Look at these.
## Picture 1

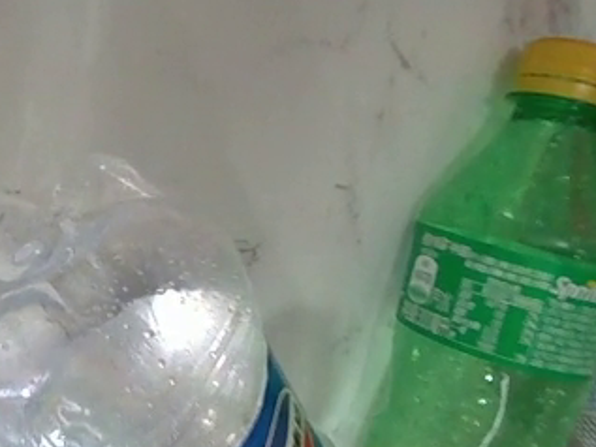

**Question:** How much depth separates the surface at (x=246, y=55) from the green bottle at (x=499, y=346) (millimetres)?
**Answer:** 30 millimetres

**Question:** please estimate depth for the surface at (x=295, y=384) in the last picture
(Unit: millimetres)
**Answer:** 229 millimetres

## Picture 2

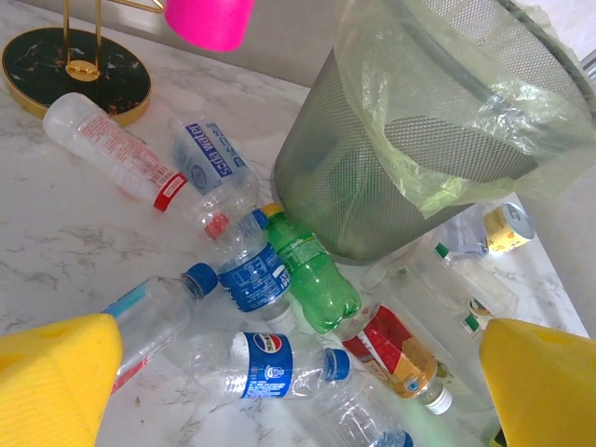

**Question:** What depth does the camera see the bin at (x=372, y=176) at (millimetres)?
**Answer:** 343 millimetres

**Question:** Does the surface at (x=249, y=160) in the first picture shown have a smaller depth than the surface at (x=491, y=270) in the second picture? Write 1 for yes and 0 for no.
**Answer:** 1

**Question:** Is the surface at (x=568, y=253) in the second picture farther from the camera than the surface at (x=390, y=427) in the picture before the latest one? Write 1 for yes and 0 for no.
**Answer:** 1

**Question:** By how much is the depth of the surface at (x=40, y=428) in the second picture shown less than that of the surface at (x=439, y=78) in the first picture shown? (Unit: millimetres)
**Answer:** 151 millimetres

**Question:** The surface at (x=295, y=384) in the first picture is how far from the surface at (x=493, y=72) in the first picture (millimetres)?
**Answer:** 115 millimetres

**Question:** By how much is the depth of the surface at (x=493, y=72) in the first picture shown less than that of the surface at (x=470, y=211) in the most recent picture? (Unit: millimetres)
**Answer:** 366 millimetres

